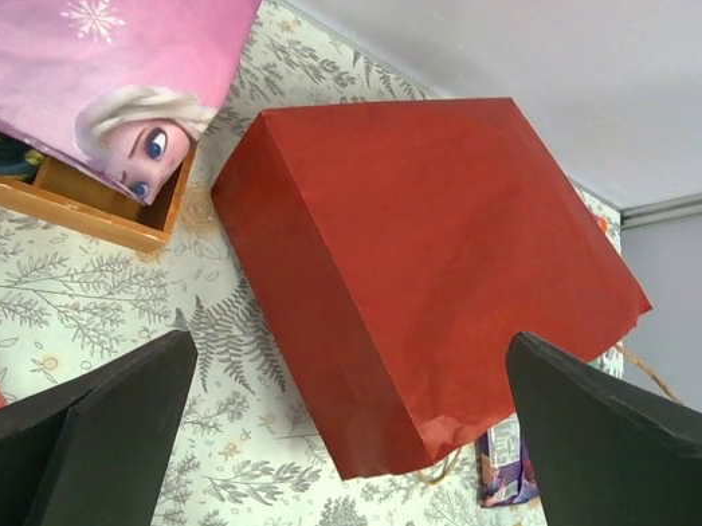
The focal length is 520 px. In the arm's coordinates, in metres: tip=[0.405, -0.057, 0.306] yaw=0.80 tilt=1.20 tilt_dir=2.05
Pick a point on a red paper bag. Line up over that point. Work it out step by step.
Red paper bag: at (407, 234)
Spot straight below the gripper: (96, 364)
Offset right in the image ≈ 0.178 m
Offset up in the image ≈ 0.099 m
Image right, in the arm's axes = (cos(yaw), sin(yaw)) = (cos(0.80), sin(0.80)) = (0.697, 0.717)
Image up, in the arm's axes = (-sin(yaw), cos(yaw)) = (-0.717, 0.697)
Move = offset right * image right + offset up * image up = 0.178 * (0.697, 0.717) + 0.099 * (-0.717, 0.697) = (0.053, 0.197) m
New position = tip + move = (0.405, -0.057) + (0.053, 0.197) = (0.458, 0.140) m
Distance to move = sqrt(0.053^2 + 0.197^2) = 0.204 m
Already lined up (within 0.02 m)? 0.204 >= 0.02, so no
